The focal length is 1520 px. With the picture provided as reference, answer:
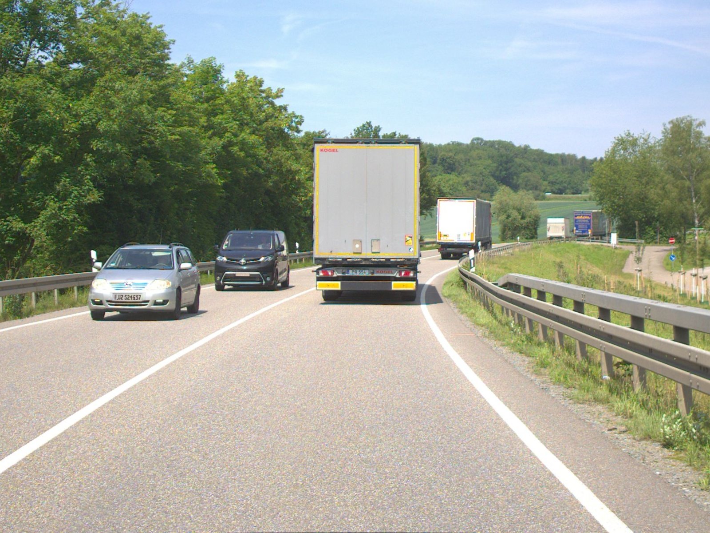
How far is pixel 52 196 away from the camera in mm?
52659

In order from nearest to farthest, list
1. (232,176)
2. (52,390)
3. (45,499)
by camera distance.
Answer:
(45,499) → (52,390) → (232,176)

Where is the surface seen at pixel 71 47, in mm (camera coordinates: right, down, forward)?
(-10181, -7781, 54382)

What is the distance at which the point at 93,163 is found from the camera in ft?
190

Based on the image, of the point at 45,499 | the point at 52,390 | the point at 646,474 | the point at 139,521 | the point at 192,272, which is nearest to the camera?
the point at 139,521

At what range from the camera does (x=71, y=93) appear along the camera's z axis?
52640 millimetres

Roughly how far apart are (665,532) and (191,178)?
56.9 metres

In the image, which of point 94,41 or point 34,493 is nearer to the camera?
point 34,493

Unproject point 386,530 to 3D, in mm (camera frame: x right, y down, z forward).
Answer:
(168, 1408, 8178)

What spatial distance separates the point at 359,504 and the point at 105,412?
524 centimetres

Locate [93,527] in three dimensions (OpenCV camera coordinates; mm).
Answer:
(-1388, 1379, 8070)

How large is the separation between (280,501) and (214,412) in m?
4.93

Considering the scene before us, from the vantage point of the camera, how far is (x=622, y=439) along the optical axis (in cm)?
1222

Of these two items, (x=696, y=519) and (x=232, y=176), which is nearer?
(x=696, y=519)

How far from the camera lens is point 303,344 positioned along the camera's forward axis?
23159 millimetres

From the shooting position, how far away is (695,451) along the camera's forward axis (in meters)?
11.2

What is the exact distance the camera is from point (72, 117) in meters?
50.9

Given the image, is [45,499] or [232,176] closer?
[45,499]

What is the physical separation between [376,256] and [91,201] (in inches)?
744

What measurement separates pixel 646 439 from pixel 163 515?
478cm

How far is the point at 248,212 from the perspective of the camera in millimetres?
79902

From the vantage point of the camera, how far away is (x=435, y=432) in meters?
12.4

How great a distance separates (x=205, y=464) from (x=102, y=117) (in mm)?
43053
